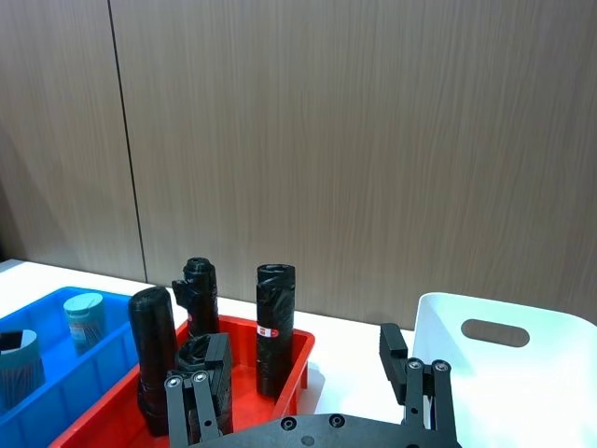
Of the surface at x=267, y=183 and the surface at x=504, y=321, which lies nearer to the camera? The surface at x=504, y=321 is closer.
In the actual world, the surface at x=267, y=183 is how far from the surface at x=283, y=202? In centimeters, please. Somewhere around 4.0 centimetres.
Which sits further from the lens, the surface at x=203, y=163 or the surface at x=462, y=344? the surface at x=203, y=163
camera to the surface at x=283, y=202 distance pls
In centimeters, please. Maybe 60.3 centimetres.
Judge whether the surface at x=529, y=86 lies more than 80 centimetres away from the camera. (Y/N) N
How far from the camera would you say the surface at x=353, y=191 is? In centimeters, please. Maybe 56.2 centimetres.
How far does the surface at x=353, y=191 sit from the surface at x=203, y=163? In centimeters, please. Just about 25.9 centimetres.
